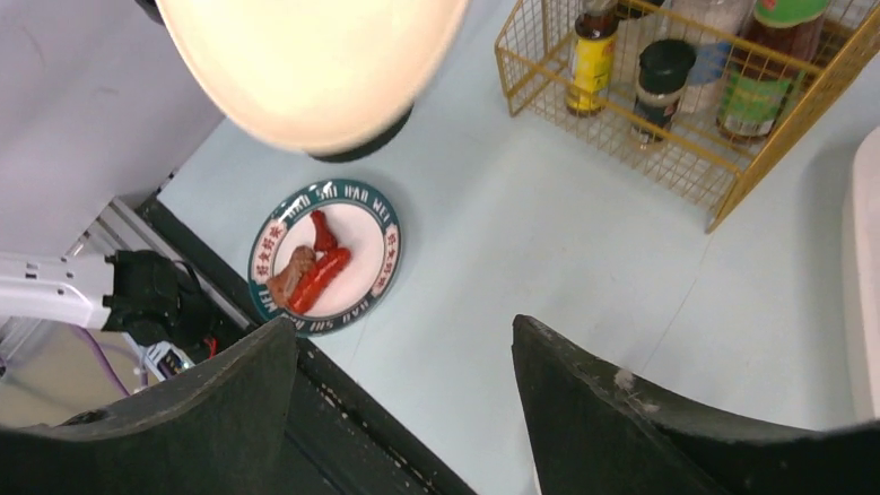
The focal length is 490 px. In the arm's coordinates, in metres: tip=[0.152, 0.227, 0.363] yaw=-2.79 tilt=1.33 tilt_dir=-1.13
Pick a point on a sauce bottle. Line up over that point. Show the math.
Sauce bottle: at (595, 25)
Going straight down, the gripper lands at: (532, 437)
Error right in the picture: about 0.103 m
Error up in the picture: about 0.316 m
Picture right, in the arm's axes = (cos(yaw), sin(yaw)) = (cos(-2.79), sin(-2.79)) = (-0.939, -0.344)
Picture up, in the arm's axes = (-sin(yaw), cos(yaw)) = (0.344, -0.939)
Move = error right * picture right + error up * picture up = 0.103 * (-0.939, -0.344) + 0.316 * (0.344, -0.939) = (0.012, -0.332) m
Goal = tip + move = (0.152, 0.227) + (0.012, -0.332) = (0.164, -0.105) m
Distance to move = sqrt(0.012^2 + (-0.332)^2) = 0.332 m
Lined up before moving (within 0.02 m)? 0.332 >= 0.02, so no
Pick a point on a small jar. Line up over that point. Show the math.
Small jar: at (669, 57)
Going straight down, the gripper lands at: (532, 437)
Error right in the picture: about 0.152 m
Error up in the picture: about 0.270 m
Picture right, in the arm's axes = (cos(yaw), sin(yaw)) = (cos(-2.79), sin(-2.79)) = (-0.939, -0.344)
Picture up, in the arm's axes = (-sin(yaw), cos(yaw)) = (0.344, -0.939)
Move = error right * picture right + error up * picture up = 0.152 * (-0.939, -0.344) + 0.270 * (0.344, -0.939) = (-0.050, -0.306) m
Goal = tip + move = (0.152, 0.227) + (-0.050, -0.306) = (0.102, -0.079) m
Distance to move = sqrt((-0.050)^2 + (-0.306)^2) = 0.310 m
Lined up before moving (within 0.02 m)? 0.310 >= 0.02, so no
